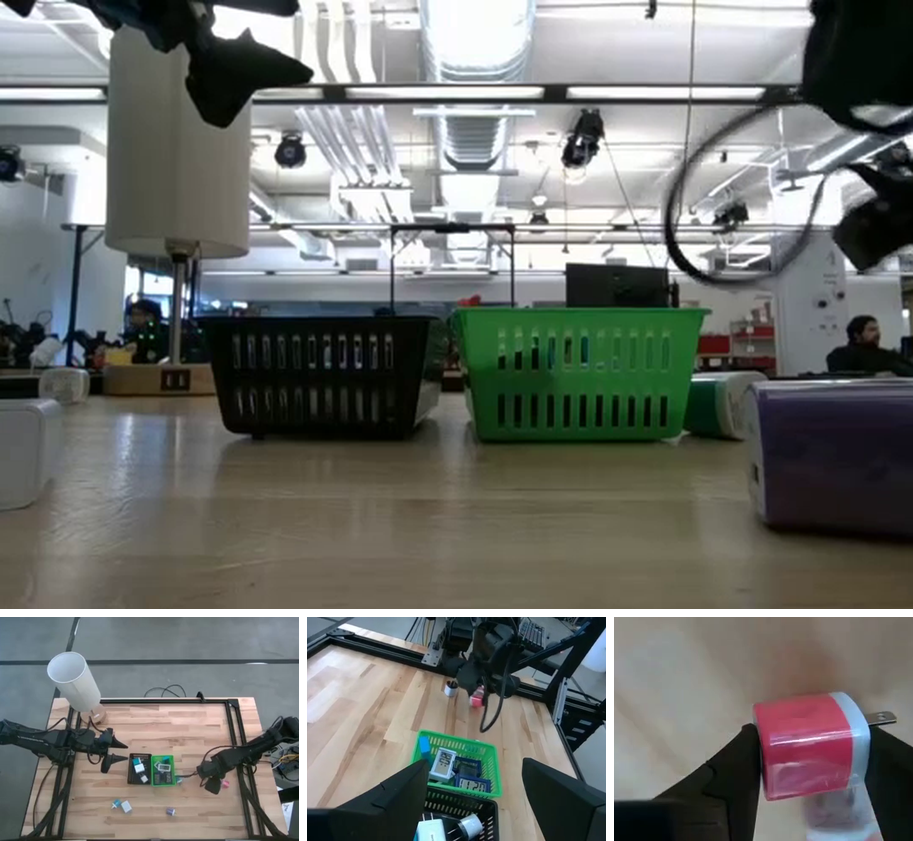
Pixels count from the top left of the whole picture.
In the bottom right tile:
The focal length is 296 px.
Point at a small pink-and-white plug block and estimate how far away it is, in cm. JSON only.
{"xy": [811, 745], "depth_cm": 8.9}
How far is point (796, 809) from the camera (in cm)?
15.1
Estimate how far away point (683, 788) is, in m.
0.062
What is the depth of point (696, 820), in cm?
4.5
